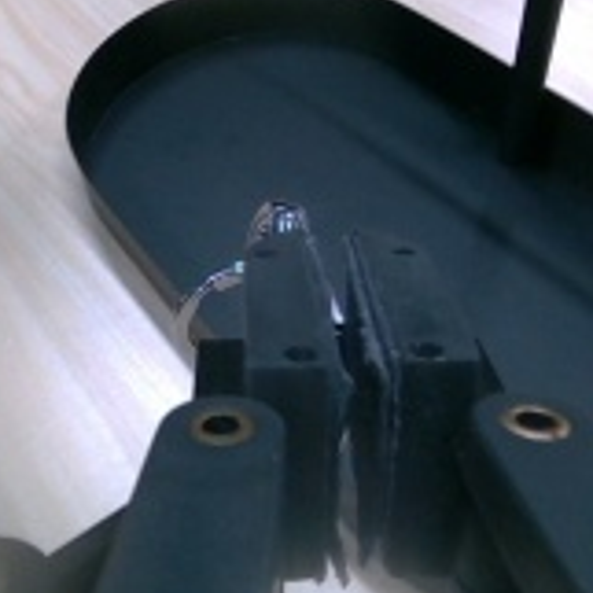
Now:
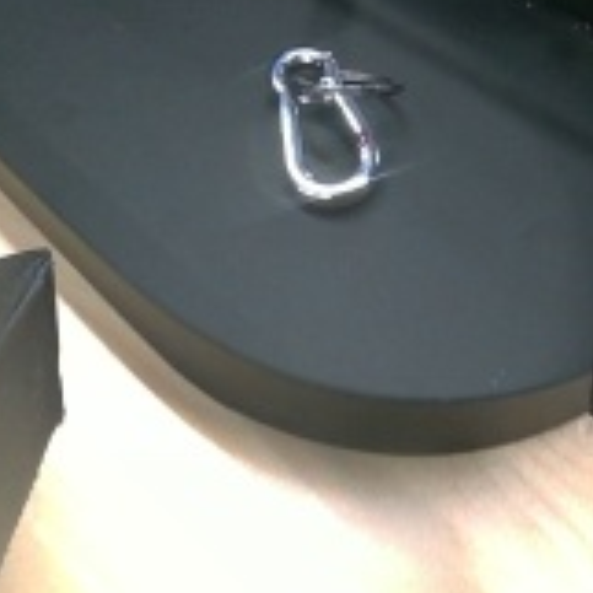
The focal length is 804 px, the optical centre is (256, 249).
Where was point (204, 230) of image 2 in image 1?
hidden
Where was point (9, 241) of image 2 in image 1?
hidden
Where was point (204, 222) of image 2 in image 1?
hidden
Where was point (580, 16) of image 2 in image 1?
out of view
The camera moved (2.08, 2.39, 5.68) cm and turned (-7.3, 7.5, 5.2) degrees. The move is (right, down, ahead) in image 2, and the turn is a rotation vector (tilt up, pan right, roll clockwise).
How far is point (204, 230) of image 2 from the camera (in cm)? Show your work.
In image 1: hidden, so can't triangulate
Estimated depth ≈ 19.2 cm
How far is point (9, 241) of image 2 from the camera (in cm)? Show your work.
In image 1: hidden, so can't triangulate
Estimated depth ≈ 19.4 cm
